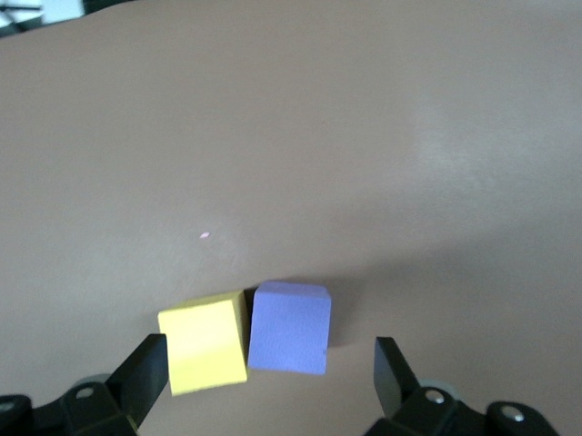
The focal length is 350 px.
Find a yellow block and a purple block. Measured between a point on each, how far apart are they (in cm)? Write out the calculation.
Yellow block: at (205, 329), depth ~ 27.0 cm
Purple block: at (292, 312), depth ~ 27.1 cm
Gap across the image ~ 6.8 cm
Depth gap = 27.1 - 27.0 = 0.1 cm
Distance = sqrt(gap across the image**2 + depth gap**2) = sqrt(6.8**2 + 0.1**2) = 6.8 cm
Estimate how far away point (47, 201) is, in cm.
33.5
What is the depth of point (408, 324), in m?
0.331
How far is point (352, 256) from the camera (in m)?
0.333
